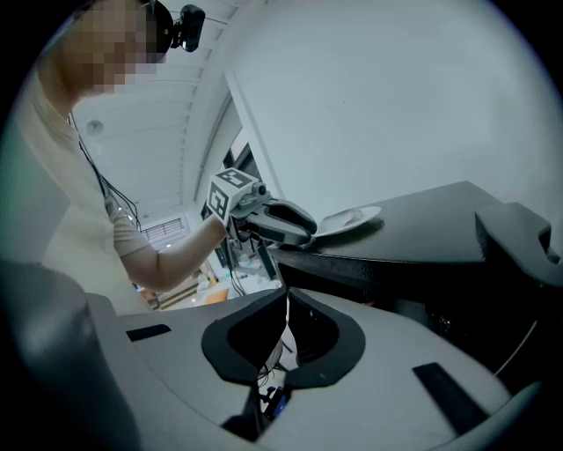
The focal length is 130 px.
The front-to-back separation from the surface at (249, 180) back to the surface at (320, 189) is 31.7 cm.
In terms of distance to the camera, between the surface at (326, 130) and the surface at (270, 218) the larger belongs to the surface at (326, 130).
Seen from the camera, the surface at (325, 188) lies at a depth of 52.6 cm.
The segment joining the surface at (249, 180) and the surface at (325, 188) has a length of 37.7 cm.
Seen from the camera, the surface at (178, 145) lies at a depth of 157.2 cm.
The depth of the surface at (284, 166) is 64.1 cm.
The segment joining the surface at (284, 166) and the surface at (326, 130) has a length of 27.0 cm.
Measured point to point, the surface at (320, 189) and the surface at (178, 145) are 243.3 cm apart.
